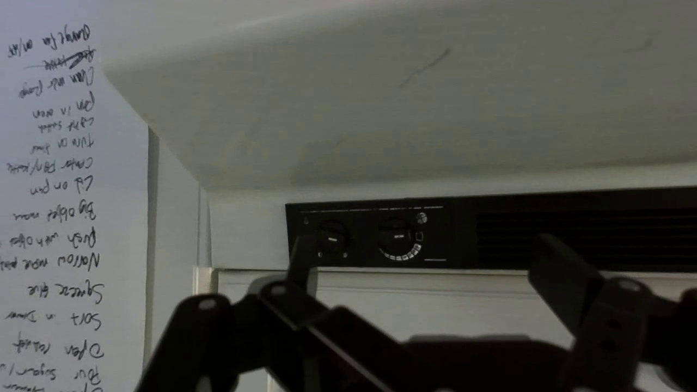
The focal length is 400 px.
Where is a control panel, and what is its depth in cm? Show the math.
Pixel: (366, 235)
Opposite edges: (288, 236), (455, 233)
Size in the image = √((455 - 288)² + (236 - 233)²) = 167 px
True size ≈ 12.9 cm
Depth = focal length × true size / size in the image = 400 × 12.9 / 167 = 30.9 cm
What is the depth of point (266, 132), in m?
0.241
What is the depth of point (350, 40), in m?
0.169
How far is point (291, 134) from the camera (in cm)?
24.1
